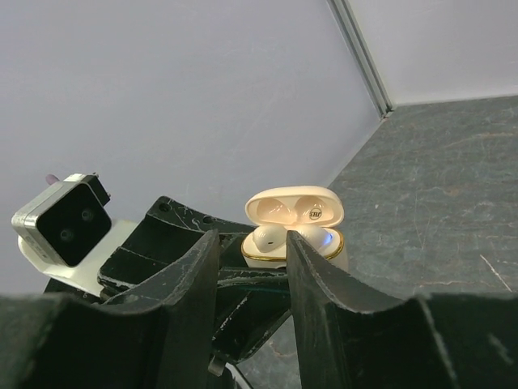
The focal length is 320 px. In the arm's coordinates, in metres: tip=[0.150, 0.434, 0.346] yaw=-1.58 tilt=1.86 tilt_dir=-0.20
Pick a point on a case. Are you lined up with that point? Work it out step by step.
Case: at (273, 254)
Where the gripper would land if lowered straight down: (271, 261)
Gap right in the image ≈ 0.002 m
Gap up in the image ≈ 0.004 m
Image right, in the arm's axes = (cos(yaw), sin(yaw)) = (cos(-1.58), sin(-1.58)) = (-0.009, -1.000)
Image up, in the arm's axes = (-sin(yaw), cos(yaw)) = (1.000, -0.009)
Move = gap right × image right + gap up × image up = 0.002 × (-0.009, -1.000) + 0.004 × (1.000, -0.009) = (0.004, -0.002) m
Target = tip + move = (0.150, 0.434) + (0.004, -0.002) = (0.154, 0.432) m
Length of the move = √(0.004² + (-0.002)²) = 0.004 m
Lined up (within 0.02 m)? 0.004 < 0.02, so yes
